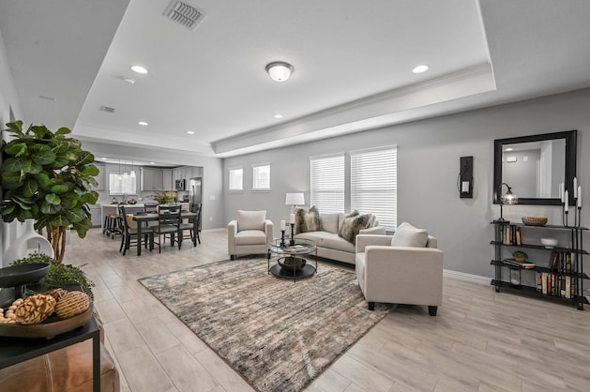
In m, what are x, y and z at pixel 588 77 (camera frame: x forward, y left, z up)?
(2.67, -3.13, 1.27)

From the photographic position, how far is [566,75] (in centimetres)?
264

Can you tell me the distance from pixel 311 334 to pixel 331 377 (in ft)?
1.67

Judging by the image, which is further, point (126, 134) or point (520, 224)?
point (126, 134)

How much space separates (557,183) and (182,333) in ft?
15.1

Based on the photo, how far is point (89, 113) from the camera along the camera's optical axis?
461cm

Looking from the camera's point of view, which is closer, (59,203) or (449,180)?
(59,203)

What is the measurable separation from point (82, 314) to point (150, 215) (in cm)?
515

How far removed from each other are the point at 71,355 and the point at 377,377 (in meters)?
1.81

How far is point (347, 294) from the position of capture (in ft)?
10.2

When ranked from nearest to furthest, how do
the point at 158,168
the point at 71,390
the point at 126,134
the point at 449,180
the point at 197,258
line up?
1. the point at 71,390
2. the point at 449,180
3. the point at 197,258
4. the point at 126,134
5. the point at 158,168

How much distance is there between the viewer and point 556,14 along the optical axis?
69.4 inches

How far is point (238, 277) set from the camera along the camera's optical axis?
3702mm

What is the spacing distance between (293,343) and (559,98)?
13.9 ft

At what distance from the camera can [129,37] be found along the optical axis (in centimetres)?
236

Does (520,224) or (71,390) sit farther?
(520,224)

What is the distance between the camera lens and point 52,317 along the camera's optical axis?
0.87 metres

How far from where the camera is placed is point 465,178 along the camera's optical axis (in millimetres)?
3739

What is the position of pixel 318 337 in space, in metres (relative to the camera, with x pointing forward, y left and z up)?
(2.20, -0.21, -1.25)

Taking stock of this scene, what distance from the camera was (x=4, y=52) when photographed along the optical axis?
1.96 meters

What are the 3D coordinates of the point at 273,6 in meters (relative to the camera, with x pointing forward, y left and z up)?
(2.00, 0.18, 1.53)

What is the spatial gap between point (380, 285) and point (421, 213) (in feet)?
6.72

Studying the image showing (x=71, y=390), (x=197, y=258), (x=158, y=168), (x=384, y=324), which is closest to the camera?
(x=71, y=390)
